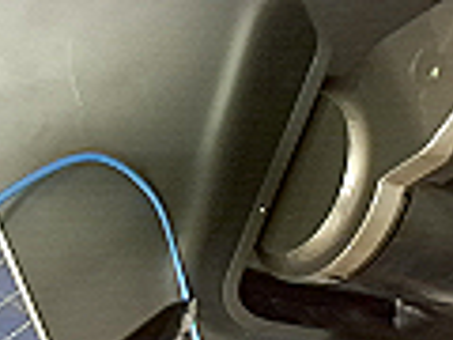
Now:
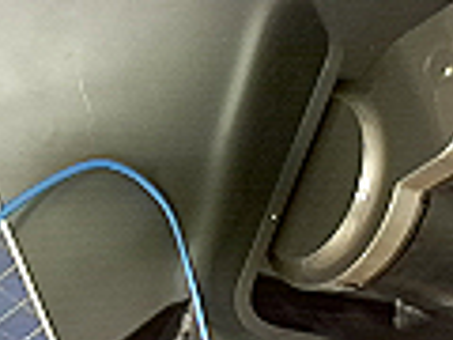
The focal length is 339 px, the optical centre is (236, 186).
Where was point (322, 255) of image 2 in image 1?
[308, 247]
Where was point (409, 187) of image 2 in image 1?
[391, 182]
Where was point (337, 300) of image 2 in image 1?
[324, 294]
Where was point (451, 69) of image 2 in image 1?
[436, 71]
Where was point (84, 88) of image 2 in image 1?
[76, 82]
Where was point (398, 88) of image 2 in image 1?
[382, 87]
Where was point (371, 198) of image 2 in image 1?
[356, 193]
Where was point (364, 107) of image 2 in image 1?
[349, 104]
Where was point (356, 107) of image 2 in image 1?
[341, 104]
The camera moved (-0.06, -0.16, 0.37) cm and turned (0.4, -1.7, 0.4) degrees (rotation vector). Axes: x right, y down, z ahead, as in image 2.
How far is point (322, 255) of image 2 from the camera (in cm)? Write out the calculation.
Match in image 1: (308, 247)
Lens distortion: small
Corrected for the turn = (308, 247) rotated by (-0.4, 1.7, -0.4) degrees = (319, 249)
Disparity in y = 249 - 255 = -6 px, too small to triangulate
Depth by eye: about 17.4 cm
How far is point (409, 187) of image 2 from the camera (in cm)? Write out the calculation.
Match in image 1: (391, 182)
Lens distortion: small
Corrected for the turn = (391, 182) rotated by (-0.4, 1.7, -0.4) degrees = (403, 183)
Disparity in x = 403 - 409 = -6 px, too small to triangulate
Depth by eye: about 15.1 cm
